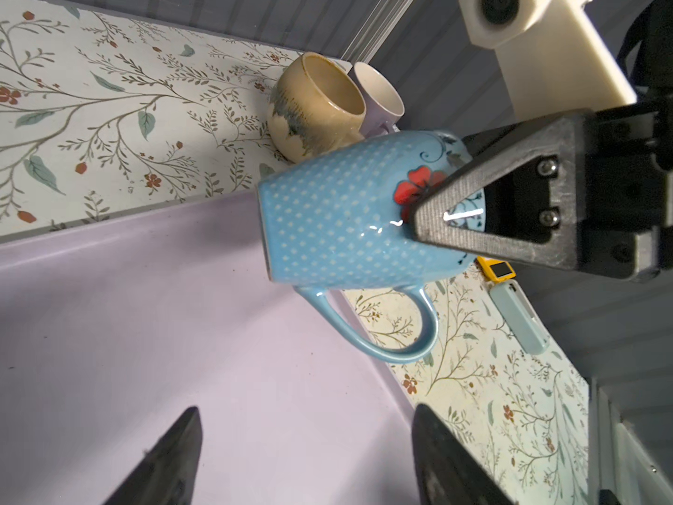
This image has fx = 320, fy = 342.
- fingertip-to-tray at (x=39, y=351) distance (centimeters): 15.8
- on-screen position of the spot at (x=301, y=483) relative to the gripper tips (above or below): below
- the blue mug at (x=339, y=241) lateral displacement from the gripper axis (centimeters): 1.7 right
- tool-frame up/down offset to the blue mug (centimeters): 2.2 up
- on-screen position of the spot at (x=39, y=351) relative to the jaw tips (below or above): above
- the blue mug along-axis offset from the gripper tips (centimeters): 7.0
